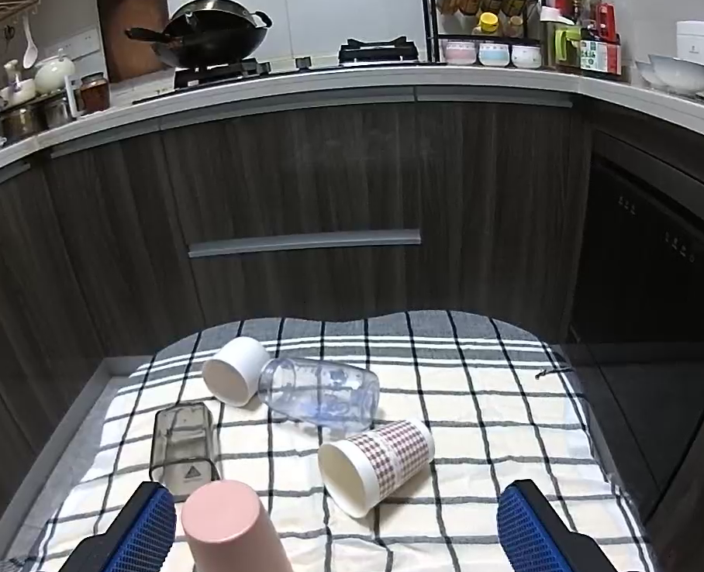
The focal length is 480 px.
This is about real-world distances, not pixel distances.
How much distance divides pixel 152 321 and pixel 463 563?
1193mm

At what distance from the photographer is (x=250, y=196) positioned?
3.717 feet

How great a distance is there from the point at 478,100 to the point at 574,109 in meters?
0.23

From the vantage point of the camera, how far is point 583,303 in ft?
3.58

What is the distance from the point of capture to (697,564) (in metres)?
0.51

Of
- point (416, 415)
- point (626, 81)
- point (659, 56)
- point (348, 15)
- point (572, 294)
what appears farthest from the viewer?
point (348, 15)

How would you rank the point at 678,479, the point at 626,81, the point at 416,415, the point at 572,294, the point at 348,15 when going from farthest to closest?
the point at 348,15, the point at 572,294, the point at 626,81, the point at 678,479, the point at 416,415

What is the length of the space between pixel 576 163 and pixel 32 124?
69.29 inches

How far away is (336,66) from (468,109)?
0.34m

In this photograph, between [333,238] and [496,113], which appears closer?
[496,113]

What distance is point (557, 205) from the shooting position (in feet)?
3.55

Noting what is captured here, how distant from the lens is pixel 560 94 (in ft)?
3.15

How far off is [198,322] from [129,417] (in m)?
0.78

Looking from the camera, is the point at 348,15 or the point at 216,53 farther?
the point at 348,15

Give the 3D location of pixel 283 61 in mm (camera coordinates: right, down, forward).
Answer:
(-173, -598, 1159)

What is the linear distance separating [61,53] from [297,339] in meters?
1.52

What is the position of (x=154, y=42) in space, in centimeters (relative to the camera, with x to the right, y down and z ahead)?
(-52.5, -69.3, 111.9)

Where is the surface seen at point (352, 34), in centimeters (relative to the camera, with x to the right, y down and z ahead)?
(0.8, -84.5, 144.3)

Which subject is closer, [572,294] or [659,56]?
[659,56]

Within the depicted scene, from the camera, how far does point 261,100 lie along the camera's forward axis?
40.19 inches

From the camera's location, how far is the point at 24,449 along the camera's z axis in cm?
95.2

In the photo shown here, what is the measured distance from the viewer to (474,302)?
1221mm

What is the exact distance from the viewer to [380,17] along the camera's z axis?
140.8 cm
